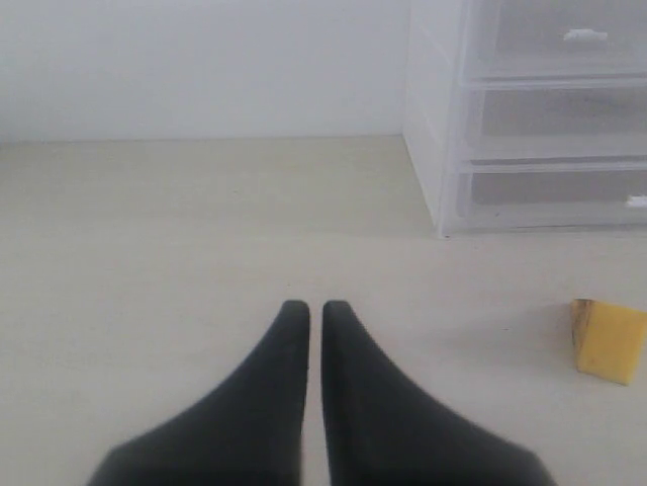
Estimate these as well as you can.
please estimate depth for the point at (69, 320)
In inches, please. 15.7
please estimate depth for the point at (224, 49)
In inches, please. 24.7
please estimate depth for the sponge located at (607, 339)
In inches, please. 12.8
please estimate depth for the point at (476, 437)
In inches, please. 2.4
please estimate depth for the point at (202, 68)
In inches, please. 25.3
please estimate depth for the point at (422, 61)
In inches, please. 21.0
